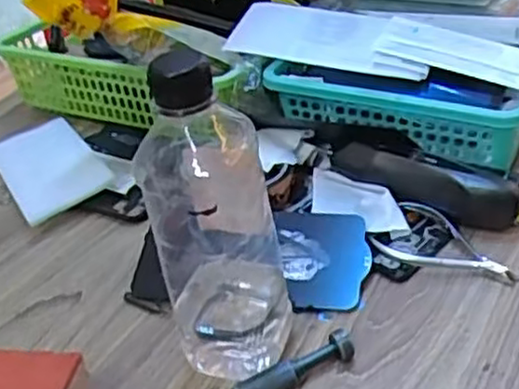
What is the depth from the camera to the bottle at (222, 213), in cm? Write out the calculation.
Edge pixels: (176, 46), (243, 379)
Real size across the view ≈ 18.7 cm
Size in pixels = √((243 - 176)² + (379 - 46)²) = 340 px
Focal length ≈ 720 px
Distance = focal length × real size / size in pixels = 720 × 18.7 / 340 = 39.6 cm
